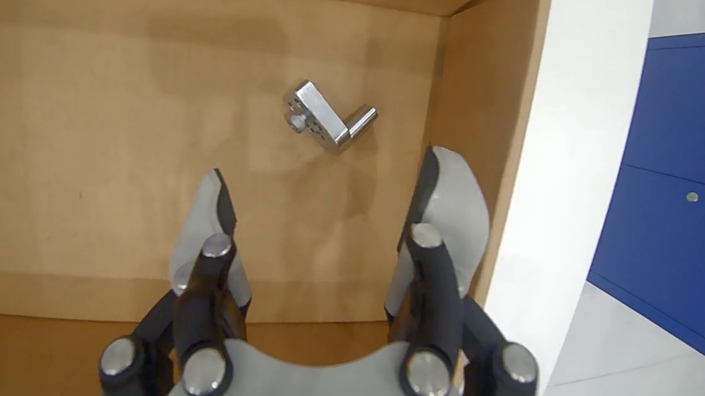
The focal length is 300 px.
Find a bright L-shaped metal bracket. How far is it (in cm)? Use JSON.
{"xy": [330, 119], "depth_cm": 15.1}
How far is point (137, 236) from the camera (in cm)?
17.3
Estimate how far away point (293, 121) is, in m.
0.153
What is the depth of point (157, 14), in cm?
15.1
